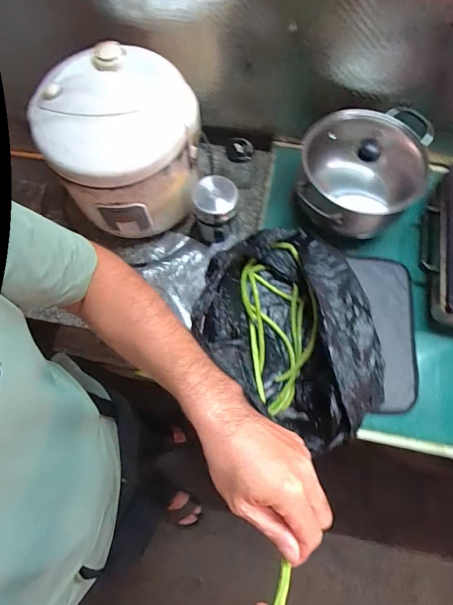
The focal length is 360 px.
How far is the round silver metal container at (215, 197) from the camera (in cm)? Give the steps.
Endpoints: (215, 175), (215, 225)
True span ~ 9.0 cm
Span in pixels = 225 - 175 = 50 px
Depth = focal length * true span / span in pixels = 360 * 9.0 / 50 = 64.8 cm
